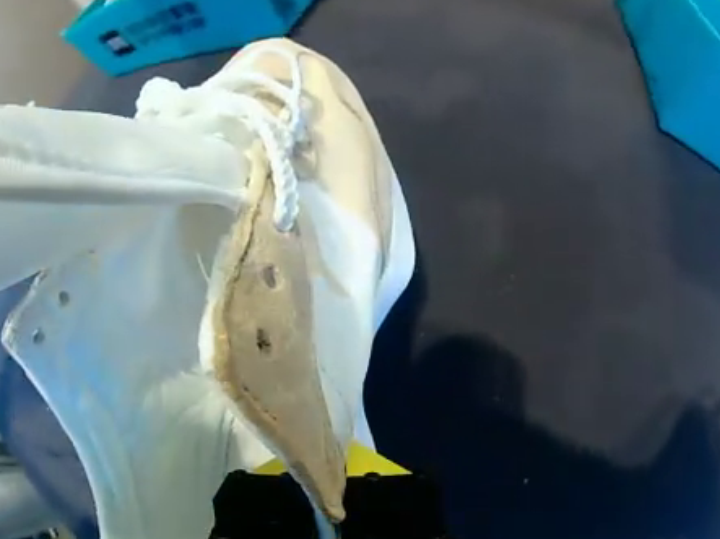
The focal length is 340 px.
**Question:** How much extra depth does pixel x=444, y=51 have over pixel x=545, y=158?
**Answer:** My estimate is 4.7 cm.

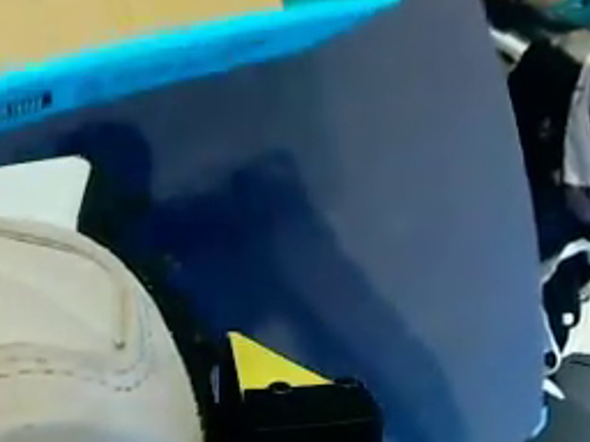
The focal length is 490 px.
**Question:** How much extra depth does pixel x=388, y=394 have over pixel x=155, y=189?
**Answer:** My estimate is 14.1 cm.

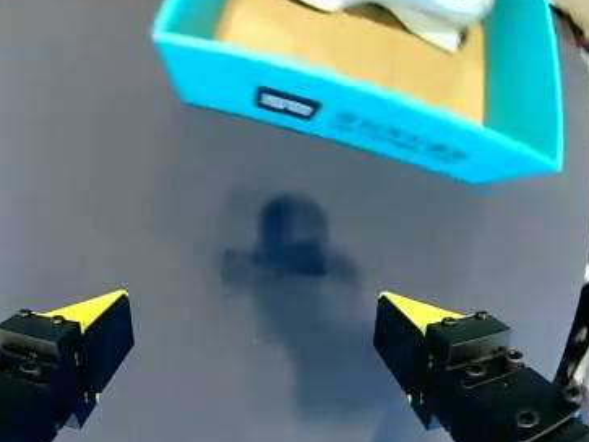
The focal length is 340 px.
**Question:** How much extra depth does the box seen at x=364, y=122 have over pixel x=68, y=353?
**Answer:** My estimate is 21.1 cm.

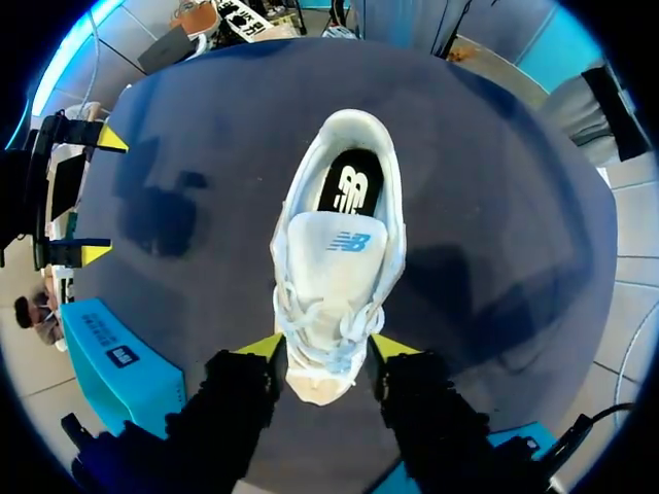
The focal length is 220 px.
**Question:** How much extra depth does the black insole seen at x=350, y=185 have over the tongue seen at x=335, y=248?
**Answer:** My estimate is 4.8 cm.

